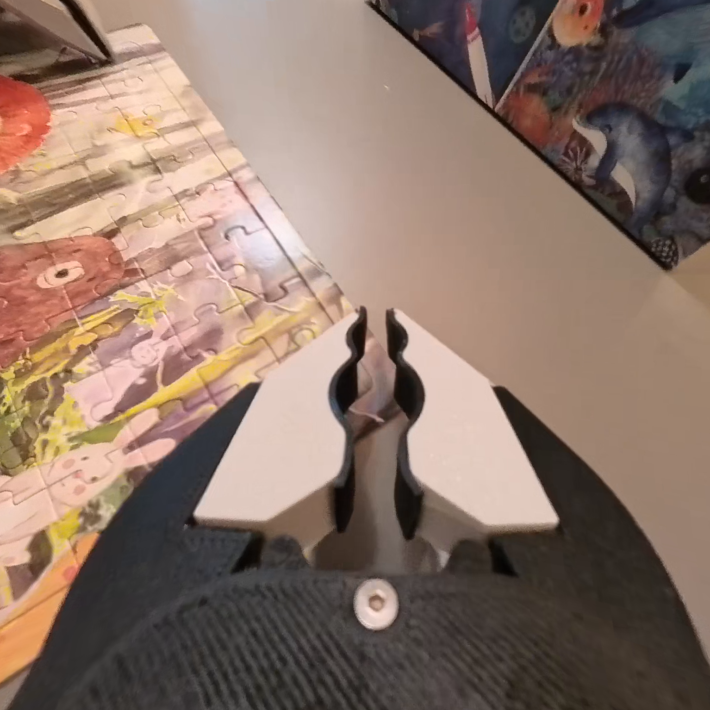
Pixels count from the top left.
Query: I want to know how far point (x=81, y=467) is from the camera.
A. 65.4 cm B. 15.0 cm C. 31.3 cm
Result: B
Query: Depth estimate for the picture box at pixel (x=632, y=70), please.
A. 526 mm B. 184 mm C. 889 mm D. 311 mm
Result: B
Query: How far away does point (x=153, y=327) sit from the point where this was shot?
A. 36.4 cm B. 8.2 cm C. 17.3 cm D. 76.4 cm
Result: C
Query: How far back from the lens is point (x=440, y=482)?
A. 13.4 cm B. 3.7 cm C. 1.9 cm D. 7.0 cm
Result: D
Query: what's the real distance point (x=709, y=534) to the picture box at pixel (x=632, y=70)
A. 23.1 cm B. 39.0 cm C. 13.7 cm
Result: A
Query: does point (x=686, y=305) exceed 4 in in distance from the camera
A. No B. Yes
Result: B
